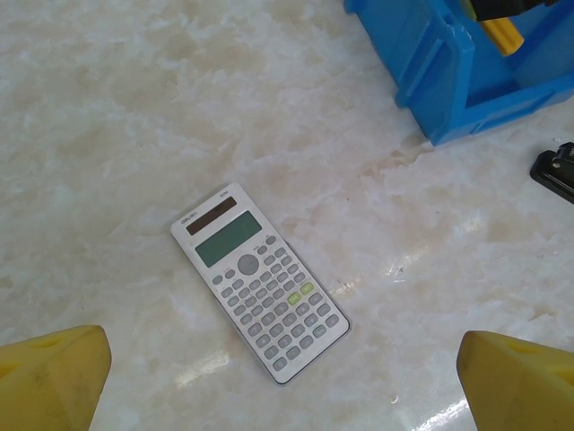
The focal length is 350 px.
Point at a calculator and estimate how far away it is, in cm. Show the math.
Location: (273, 300)
Opposite edges: (200, 204), (316, 357)
Apparent size = √((316 - 200)² + (357 - 204)²) = 192 px
Actual size ≈ 16.9 cm
Distance from the camera = focal length × actual size / apparent size = 350 × 16.9 / 192 = 30.8 cm
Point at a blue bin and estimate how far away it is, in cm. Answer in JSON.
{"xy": [461, 89], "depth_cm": 28.3}
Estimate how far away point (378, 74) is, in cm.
38.8
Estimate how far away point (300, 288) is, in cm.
30.5
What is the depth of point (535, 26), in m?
0.35
